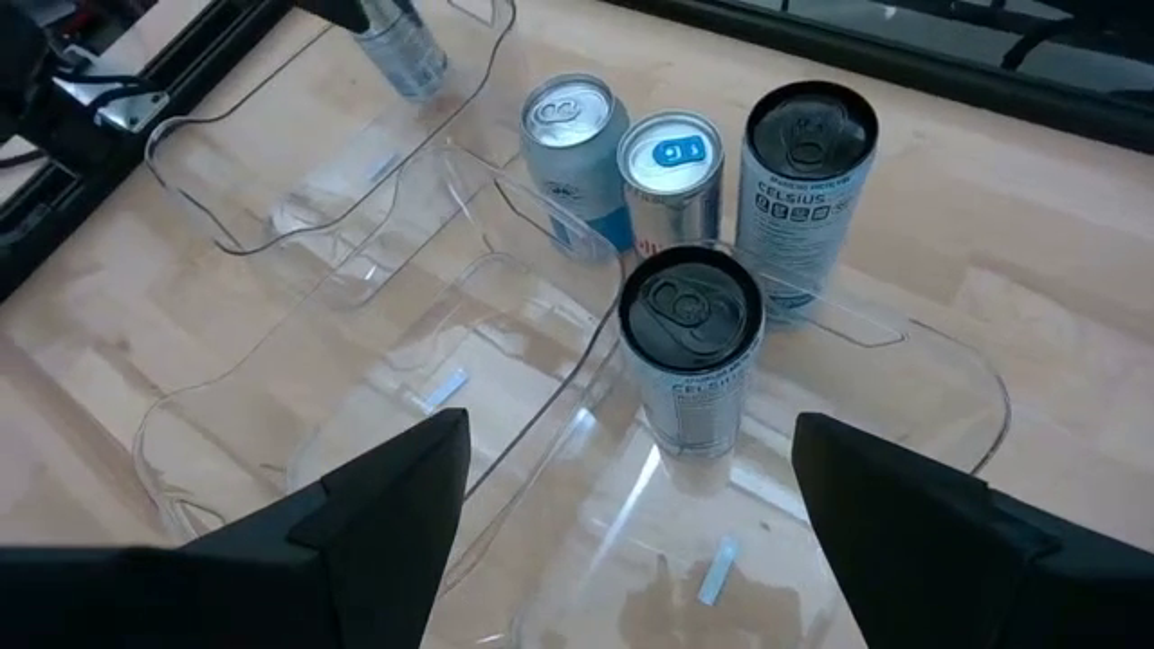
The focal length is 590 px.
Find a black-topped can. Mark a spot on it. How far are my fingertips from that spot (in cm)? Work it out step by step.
Where the fingertips would meet: at (635, 428), depth ≈ 10.9 cm
Black-topped can: at (691, 312), depth ≈ 22.6 cm
Forward = object depth − fingertip depth = 22.6 − 10.9 = 11.7 cm
Right of the fingertips ≈ 3.3 cm
Down from the fingertips ≈ -2.5 cm
Straight-line distance = √(forward² + right² + down²) = √(11.7² + 3.3² + (-2.5)²) = 12.4 cm
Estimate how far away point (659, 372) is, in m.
0.22
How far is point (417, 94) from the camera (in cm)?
48.1
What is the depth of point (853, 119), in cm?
24.9
